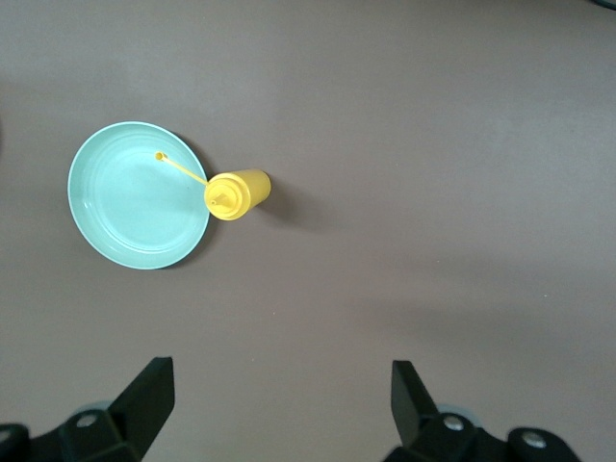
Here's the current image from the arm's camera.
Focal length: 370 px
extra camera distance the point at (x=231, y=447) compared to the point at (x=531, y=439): 49.5cm
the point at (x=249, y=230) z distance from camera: 52.0cm
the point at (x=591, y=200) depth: 48.1cm
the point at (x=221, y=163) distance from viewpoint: 50.5cm
